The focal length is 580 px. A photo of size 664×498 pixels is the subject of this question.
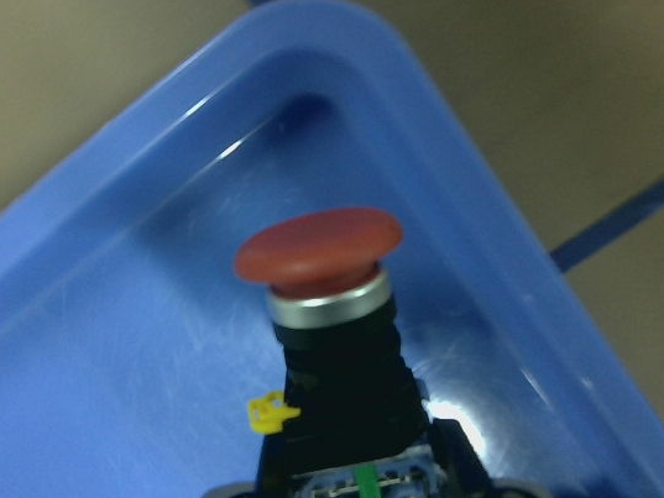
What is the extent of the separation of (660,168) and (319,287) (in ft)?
0.425

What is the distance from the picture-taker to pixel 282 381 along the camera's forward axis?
0.710 feet

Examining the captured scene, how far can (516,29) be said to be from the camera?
0.186 m

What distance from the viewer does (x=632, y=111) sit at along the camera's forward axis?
19.2 centimetres

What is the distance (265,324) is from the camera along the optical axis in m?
0.211

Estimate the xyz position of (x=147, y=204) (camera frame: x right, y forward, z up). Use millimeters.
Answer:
(-63, 196, 15)

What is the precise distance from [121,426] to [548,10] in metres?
0.210

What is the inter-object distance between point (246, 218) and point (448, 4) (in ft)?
0.313

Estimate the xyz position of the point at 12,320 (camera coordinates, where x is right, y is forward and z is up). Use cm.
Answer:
(-11.6, 20.8, -2.6)

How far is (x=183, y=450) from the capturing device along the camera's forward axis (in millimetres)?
223

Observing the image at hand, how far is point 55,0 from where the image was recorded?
7.19 inches

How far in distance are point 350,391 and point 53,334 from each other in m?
0.120

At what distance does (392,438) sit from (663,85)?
0.142 meters

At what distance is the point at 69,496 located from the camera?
227 mm

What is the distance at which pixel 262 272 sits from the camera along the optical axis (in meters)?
0.151

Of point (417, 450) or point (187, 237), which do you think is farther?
point (187, 237)

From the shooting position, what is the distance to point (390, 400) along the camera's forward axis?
0.158m

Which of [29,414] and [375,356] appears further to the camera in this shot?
[29,414]

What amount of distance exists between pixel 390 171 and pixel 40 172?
120 millimetres

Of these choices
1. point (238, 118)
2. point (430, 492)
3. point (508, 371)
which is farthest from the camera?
point (508, 371)

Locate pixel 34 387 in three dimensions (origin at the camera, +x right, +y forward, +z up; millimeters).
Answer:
(-112, 215, -52)

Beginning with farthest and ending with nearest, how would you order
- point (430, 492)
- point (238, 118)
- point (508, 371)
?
point (508, 371)
point (238, 118)
point (430, 492)

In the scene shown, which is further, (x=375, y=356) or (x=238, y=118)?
(x=238, y=118)
